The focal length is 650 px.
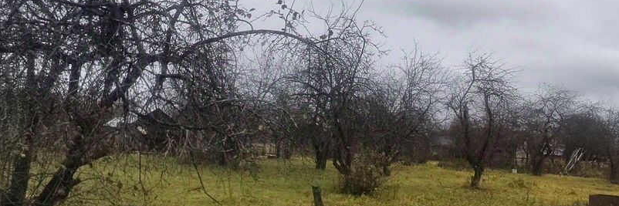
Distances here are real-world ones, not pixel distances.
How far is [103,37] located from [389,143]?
639 inches

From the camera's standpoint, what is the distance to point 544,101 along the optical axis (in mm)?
41035

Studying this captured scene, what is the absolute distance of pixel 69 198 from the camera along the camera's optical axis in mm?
6774

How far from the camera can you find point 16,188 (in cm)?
573

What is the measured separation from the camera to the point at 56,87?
5014mm

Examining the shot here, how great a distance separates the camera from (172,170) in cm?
611

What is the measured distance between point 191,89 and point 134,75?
75cm

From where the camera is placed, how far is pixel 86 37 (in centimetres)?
558

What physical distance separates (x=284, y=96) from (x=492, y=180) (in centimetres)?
1856

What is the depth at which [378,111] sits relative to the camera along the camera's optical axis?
19.1 meters

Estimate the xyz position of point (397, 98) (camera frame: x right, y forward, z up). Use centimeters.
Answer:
(326, 2400, 18)

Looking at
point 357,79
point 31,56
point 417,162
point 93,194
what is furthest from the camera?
point 417,162

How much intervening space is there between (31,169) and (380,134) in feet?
50.5

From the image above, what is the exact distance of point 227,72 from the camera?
248 inches

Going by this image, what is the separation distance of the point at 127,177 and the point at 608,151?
35249mm

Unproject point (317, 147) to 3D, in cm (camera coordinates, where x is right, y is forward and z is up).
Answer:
(23, 1837, -126)

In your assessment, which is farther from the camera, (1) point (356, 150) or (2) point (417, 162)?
(2) point (417, 162)

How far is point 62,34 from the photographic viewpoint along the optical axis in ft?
17.8

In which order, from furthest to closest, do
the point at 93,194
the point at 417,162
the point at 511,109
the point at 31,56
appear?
the point at 417,162, the point at 511,109, the point at 93,194, the point at 31,56

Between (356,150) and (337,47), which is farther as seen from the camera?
(356,150)

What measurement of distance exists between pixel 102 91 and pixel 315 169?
19457 millimetres

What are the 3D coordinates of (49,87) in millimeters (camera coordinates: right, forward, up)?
(-2038, 5004, 121)

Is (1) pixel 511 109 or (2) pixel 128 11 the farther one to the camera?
(1) pixel 511 109
